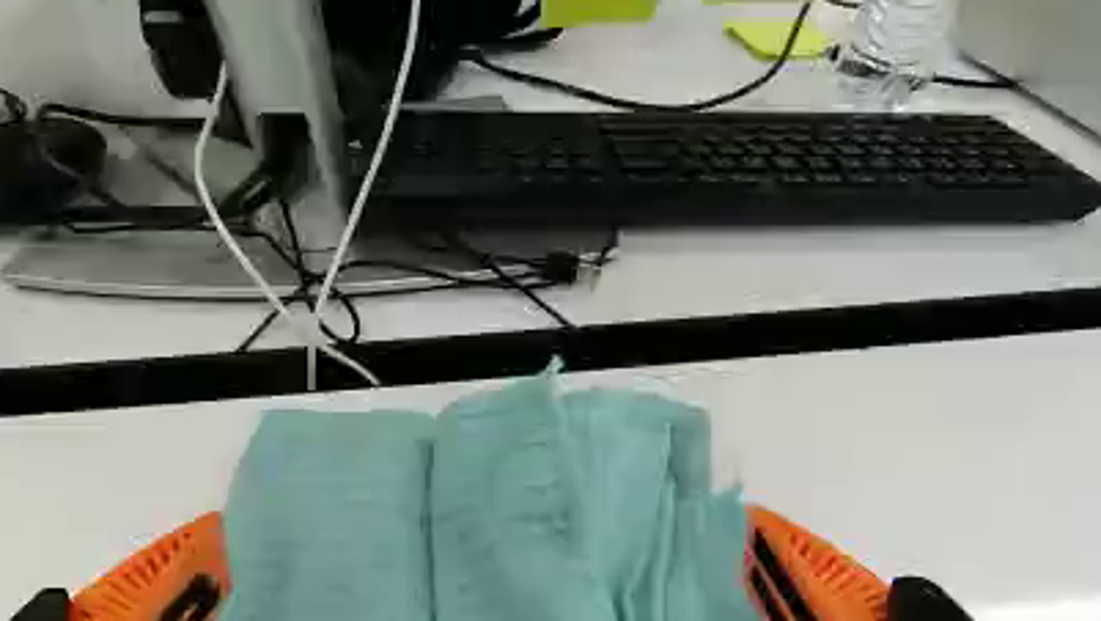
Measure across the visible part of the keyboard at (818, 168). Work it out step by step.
Real span ≈ 41.3 cm
Edges: (383, 168), (1074, 168)
Span in the image = 1074 − 383 = 691 px
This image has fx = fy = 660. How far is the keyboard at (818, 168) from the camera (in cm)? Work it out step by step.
Depth = focal length × real span / span in the image = 660 × 41.3 / 691 = 39.4 cm
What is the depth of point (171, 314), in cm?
34.0
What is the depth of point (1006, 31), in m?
0.499
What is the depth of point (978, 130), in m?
0.428
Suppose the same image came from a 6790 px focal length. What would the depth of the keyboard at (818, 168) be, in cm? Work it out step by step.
Depth = focal length × real span / span in the image = 6790 × 41.3 / 691 = 405.8 cm
